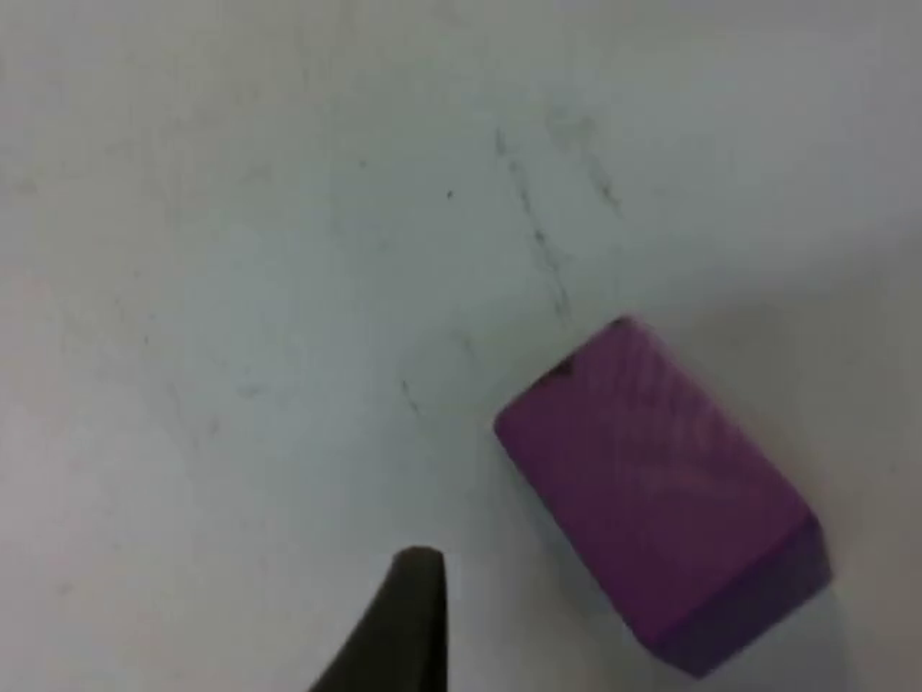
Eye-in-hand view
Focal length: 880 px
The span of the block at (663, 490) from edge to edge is 1.2 inches.
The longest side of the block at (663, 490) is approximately 2.2 inches.
